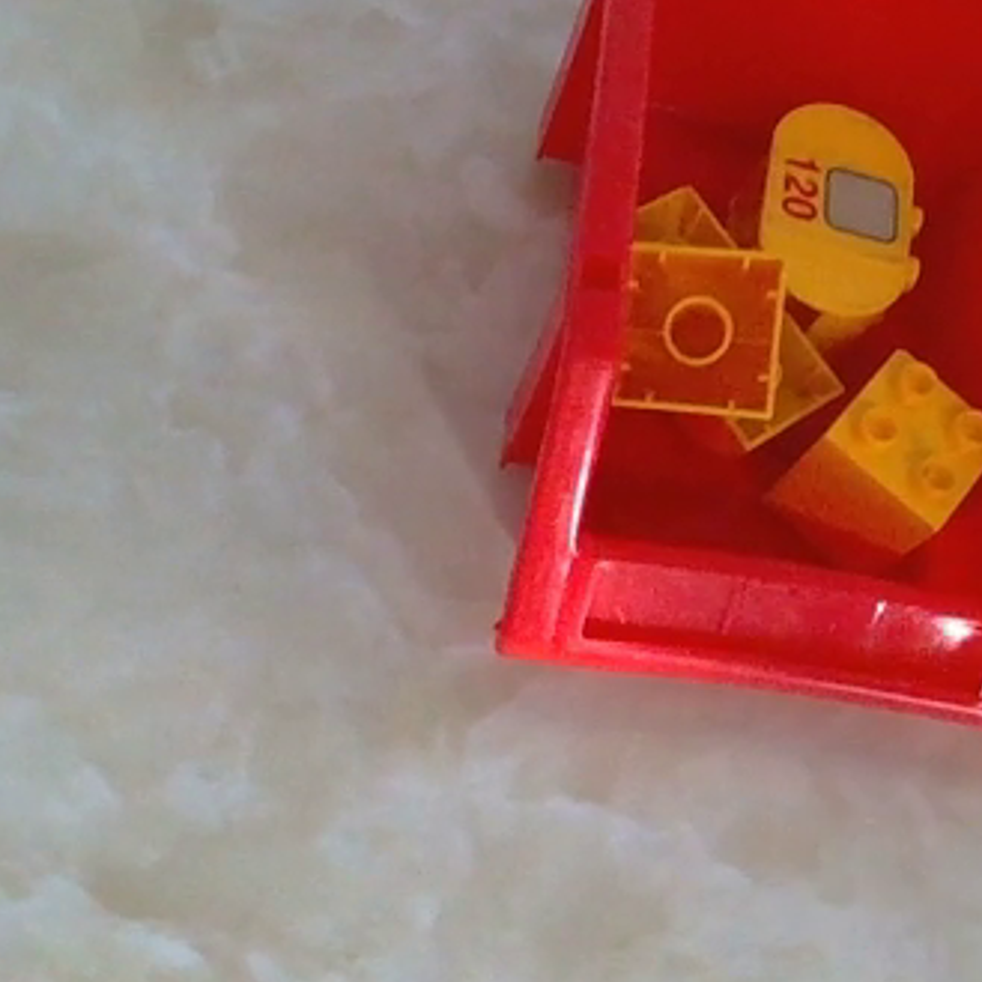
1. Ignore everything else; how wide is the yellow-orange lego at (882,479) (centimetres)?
About 3.1 centimetres
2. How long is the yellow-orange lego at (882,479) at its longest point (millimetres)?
About 45 millimetres
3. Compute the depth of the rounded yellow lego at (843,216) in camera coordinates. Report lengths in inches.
About 11.2 inches
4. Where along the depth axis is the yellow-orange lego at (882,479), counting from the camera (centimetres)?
About 25.2 centimetres
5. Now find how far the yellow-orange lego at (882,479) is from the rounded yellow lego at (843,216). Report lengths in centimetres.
About 7.2 centimetres
